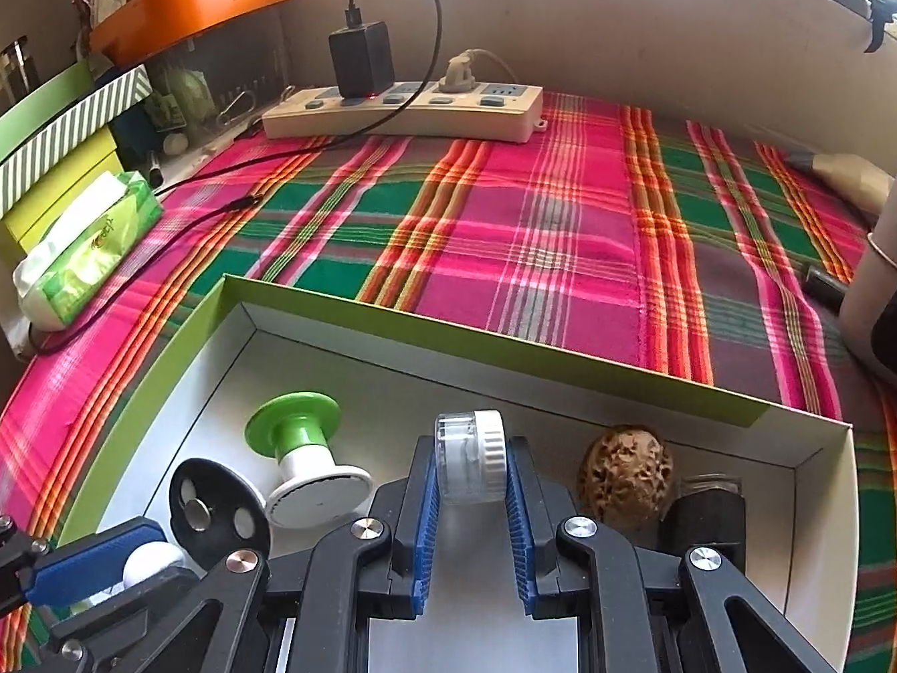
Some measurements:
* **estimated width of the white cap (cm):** 1.9
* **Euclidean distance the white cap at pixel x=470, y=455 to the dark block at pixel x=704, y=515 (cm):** 6.9
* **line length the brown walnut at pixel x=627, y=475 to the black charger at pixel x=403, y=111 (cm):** 29.7
